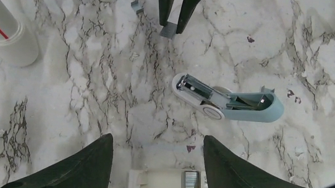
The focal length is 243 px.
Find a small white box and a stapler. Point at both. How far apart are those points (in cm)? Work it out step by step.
Small white box: pixel (167, 186), depth ≈ 23.0 cm
Stapler: pixel (225, 100), depth ≈ 24.4 cm
Offset across the image ≈ 10.1 cm
Depth offset = 24.4 − 23.0 = 1.4 cm
Total distance = √(offset across the image² + depth offset²) = √(10.1² + 1.4²) = 10.2 cm
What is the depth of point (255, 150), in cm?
25.6
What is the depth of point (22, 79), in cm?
24.2
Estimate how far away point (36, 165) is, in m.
0.223
